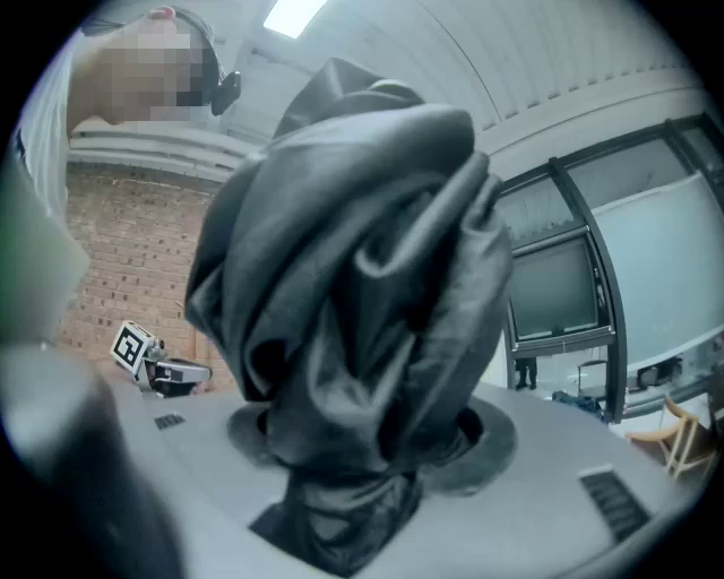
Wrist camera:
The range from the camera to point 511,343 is 1119 millimeters.
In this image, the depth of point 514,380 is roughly 1063 millimeters.
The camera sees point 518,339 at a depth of 1169 millimeters.
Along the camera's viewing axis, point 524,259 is 1162 millimeters out.
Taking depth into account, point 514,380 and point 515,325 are 479 millimeters apart.
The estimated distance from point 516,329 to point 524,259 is 619 millimeters.
